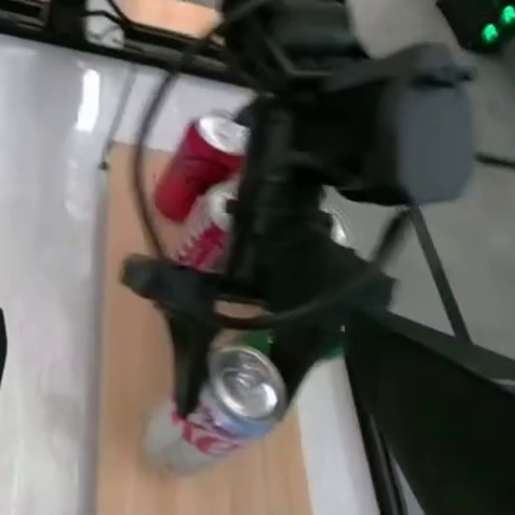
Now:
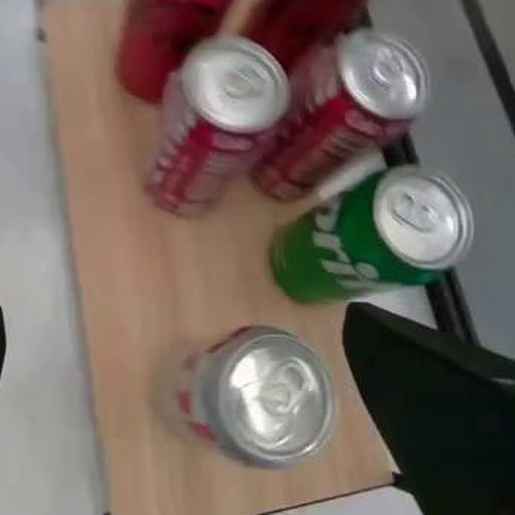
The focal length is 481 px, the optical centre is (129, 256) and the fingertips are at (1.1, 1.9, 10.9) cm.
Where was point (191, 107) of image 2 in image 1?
[208, 216]
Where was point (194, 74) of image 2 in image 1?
[214, 199]
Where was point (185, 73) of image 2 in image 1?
[207, 197]
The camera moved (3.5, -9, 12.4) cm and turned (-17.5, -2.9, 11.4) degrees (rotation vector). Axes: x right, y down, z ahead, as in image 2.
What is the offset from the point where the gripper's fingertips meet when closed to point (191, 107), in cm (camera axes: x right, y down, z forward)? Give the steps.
Match in image 1: (208, 216)
Lens distortion: small
Without the rotation = (208, 216) rotated by (17.5, 2.9, -11.4) degrees = (215, 39)
Shift in y = 39 - 107 = -68 px
Pixels from centre = 39 - 256 = -217 px
Depth = (focal length * move down - pixels from centre * move ahead) / shift = (481 * (-9) - (-217) * 12.4) / (-68) = (-4329 - (-2690.8)) / (-68) = -1638.2 / (-68) = 24.1 cm
Right of the camera = (x - centre x) * depth / focal length = (191 - 129) * 24.1 / 481 = 3.1 cm
Down from the camera = (y - centre y) * depth / focal length = (107 - 256) * 24.1 / 481 = -7.5 cm
Offset = (right, down, depth) - fingertips = (3.1, -7.5, 24.1) - (1.1, 1.9, 10.9) = (2.0, -9.4, 13.2) cm
Between the fingers? no
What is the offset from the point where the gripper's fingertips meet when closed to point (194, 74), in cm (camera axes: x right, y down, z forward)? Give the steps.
Match in image 1: (214, 199)
Lens distortion: small
Without the rotation = (214, 199) rotated by (17.5, 2.9, -11.4) degrees = (219, 18)
Shift in y = 18 - 74 = -56 px
Pixels from centre = 18 - 256 = -238 px
Depth = (focal length * move down - pixels from centre * move ahead) / shift = (481 * (-9) - (-238) * 12.4) / (-56) = (-4329 - (-2951.2)) / (-56) = -1377.8 / (-56) = 24.6 cm
Right of the camera = (x - centre x) * depth / focal length = (194 - 129) * 24.6 / 481 = 3.3 cm
Down from the camera = (y - centre y) * depth / focal length = (74 - 256) * 24.6 / 481 = -9.3 cm
Offset = (right, down, depth) - fingertips = (3.3, -9.3, 24.6) - (1.1, 1.9, 10.9) = (2.2, -11.2, 13.7) cm
Between the fingers? no
